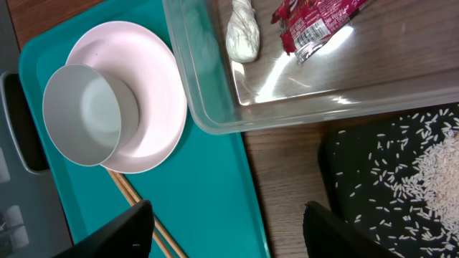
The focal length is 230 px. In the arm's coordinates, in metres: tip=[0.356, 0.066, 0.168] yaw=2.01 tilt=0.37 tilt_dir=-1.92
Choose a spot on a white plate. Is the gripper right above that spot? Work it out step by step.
White plate: pixel (120, 49)
Where the gripper would land: (270, 134)
Error right in the image ≈ -0.193 m
Error up in the image ≈ 0.101 m
Image right, in the arm's axes = (cos(yaw), sin(yaw)) = (cos(2.01), sin(2.01)) = (-0.425, 0.905)
Image up, in the arm's axes = (-sin(yaw), cos(yaw)) = (-0.905, -0.425)
Move = error right × image right + error up × image up = -0.193 × (-0.425, 0.905) + 0.101 × (-0.905, -0.425) = (-0.009, -0.218) m
Target = tip + move = (0.356, 0.066) + (-0.009, -0.218) = (0.347, -0.152) m
Length of the move = √((-0.009)² + (-0.218)²) = 0.218 m
Lined up (within 0.02 m)? 0.218 ≥ 0.02, so no
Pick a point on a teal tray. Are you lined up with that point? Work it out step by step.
Teal tray: pixel (198, 189)
Where the gripper would land: (270, 134)
Error right in the image ≈ -0.088 m
Error up in the image ≈ -0.077 m
Image right, in the arm's axes = (cos(yaw), sin(yaw)) = (cos(2.01), sin(2.01)) = (-0.425, 0.905)
Image up, in the arm's axes = (-sin(yaw), cos(yaw)) = (-0.905, -0.425)
Move = error right × image right + error up × image up = -0.088 × (-0.425, 0.905) + (-0.077) × (-0.905, -0.425) = (0.107, -0.047) m
Target = tip + move = (0.356, 0.066) + (0.107, -0.047) = (0.463, 0.019) m
Length of the move = √(0.107² + (-0.047)²) = 0.117 m
Lined up (within 0.02 m)? 0.117 ≥ 0.02, so no
